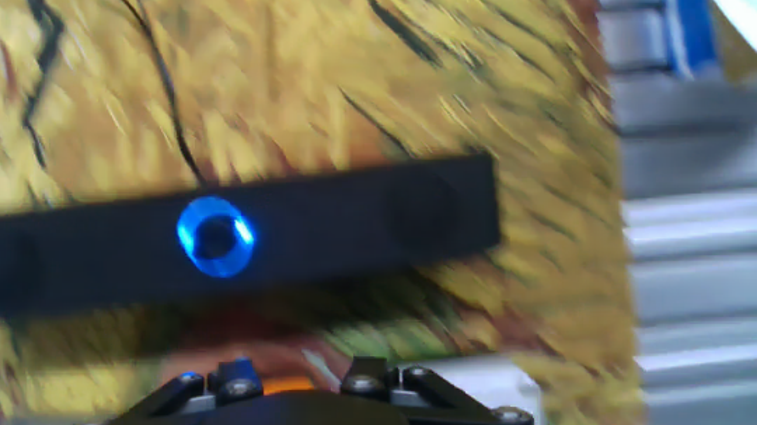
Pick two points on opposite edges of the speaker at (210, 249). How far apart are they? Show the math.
Physical span ≈ 5.5 cm
Edge pixels: (202, 190), (216, 294)
Span in the image = √((216 − 202)² + (294 − 190)²) = 105 px
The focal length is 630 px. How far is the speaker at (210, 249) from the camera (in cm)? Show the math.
Depth = focal length × physical span ÷ span in the image = 630 × 5.5 ÷ 105 = 33.0 cm
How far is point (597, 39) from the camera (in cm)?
39.7
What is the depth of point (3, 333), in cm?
38.4
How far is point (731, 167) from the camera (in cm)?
39.9
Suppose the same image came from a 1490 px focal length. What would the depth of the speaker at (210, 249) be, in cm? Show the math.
Depth = focal length × physical span ÷ span in the image = 1490 × 5.5 ÷ 105 = 78.0 cm
